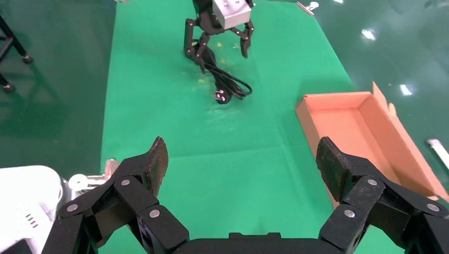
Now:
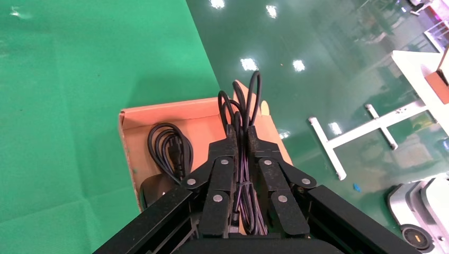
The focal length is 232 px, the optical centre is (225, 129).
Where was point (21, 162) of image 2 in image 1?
[252, 122]
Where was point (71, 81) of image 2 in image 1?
[266, 82]
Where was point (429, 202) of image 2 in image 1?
out of view
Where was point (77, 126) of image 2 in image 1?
[273, 106]
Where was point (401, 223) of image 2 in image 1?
out of view
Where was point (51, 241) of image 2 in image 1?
[272, 164]
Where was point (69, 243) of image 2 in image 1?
[280, 167]
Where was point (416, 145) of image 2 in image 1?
out of view
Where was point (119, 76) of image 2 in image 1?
[290, 80]
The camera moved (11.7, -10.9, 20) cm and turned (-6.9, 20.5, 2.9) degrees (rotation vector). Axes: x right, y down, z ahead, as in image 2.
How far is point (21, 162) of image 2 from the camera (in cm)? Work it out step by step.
Match in image 1: (252, 122)
Lens distortion: small
With the camera's turn undone = (252, 122) rotated by (6.9, -20.5, -2.9) degrees = (166, 94)
Shift in x = 166 - 21 = 145 px
Pixels from centre = 166 - 225 = -59 px
Depth = (focal length · move right - pixels from centre · move ahead) / shift = (232 · 11.7 - (-59) · 20) / 145 = (2714.4 - (-1180)) / 145 = 3894.4 / 145 = 26.9 cm
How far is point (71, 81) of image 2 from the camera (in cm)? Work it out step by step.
Match in image 1: (266, 82)
Lens distortion: small
With the camera's turn undone = (266, 82) rotated by (6.9, -20.5, -2.9) degrees = (179, 52)
Shift in x = 179 - 71 = 108 px
Pixels from centre = 179 - 225 = -46 px
Depth = (focal length · move right - pixels from centre · move ahead) / shift = (232 · 11.7 - (-46) · 20) / 108 = (2714.4 - (-920)) / 108 = 3634.4 / 108 = 33.7 cm
